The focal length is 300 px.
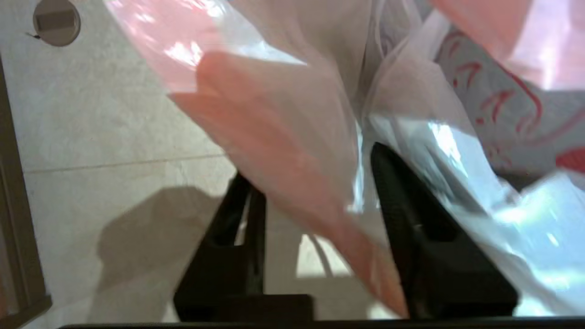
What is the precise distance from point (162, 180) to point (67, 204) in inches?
5.35

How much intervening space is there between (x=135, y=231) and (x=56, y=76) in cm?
22.4

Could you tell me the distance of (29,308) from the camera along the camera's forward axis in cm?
38.7

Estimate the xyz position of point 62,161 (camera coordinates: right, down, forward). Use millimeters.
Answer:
(-304, -10, 391)

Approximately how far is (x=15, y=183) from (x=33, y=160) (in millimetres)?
36

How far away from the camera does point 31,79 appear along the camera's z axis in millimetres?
380

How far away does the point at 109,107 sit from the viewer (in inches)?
14.97

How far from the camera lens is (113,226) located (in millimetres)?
398

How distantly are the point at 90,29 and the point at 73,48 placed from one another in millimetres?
33

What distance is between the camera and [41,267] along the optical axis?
409 millimetres

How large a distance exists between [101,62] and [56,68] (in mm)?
60

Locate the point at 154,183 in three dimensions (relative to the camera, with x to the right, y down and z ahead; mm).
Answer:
(-180, 20, 389)

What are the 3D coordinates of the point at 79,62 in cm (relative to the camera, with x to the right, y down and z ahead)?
(-27.1, -13.6, 37.6)

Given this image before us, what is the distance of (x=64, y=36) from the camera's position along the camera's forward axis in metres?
0.373

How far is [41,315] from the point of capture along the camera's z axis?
409 mm

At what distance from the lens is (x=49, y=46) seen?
37.5 centimetres

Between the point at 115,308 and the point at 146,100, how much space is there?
29.0cm

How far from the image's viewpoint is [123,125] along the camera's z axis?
1.253 feet
